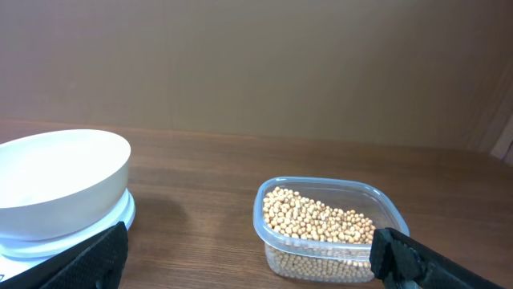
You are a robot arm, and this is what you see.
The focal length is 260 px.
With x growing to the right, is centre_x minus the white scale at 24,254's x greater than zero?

yes

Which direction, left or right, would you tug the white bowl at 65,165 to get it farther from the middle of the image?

left

